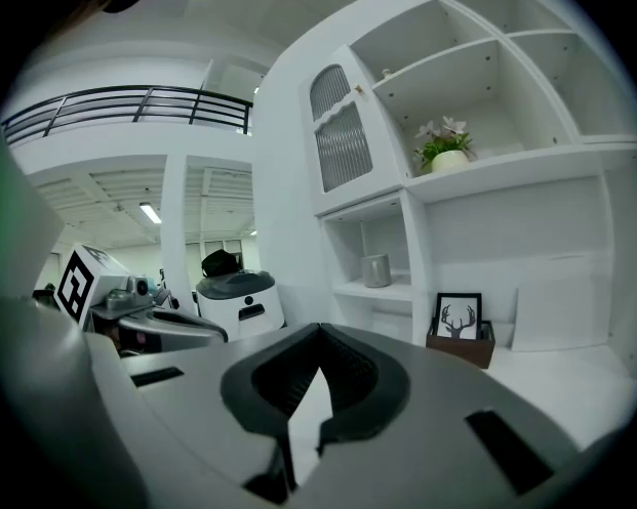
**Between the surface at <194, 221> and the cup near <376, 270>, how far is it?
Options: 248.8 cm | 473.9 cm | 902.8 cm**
473.9 cm

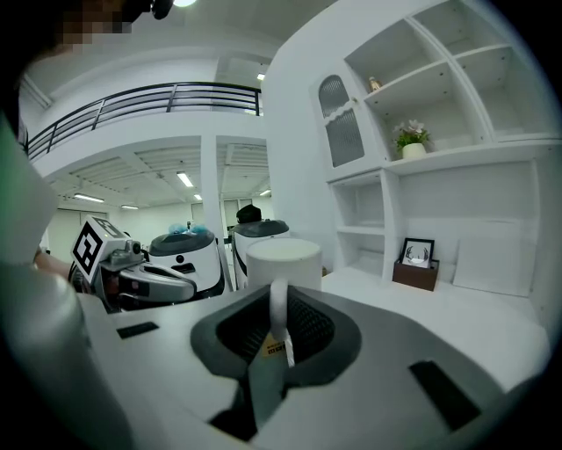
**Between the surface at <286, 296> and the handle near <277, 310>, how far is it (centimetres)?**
1.4 cm.

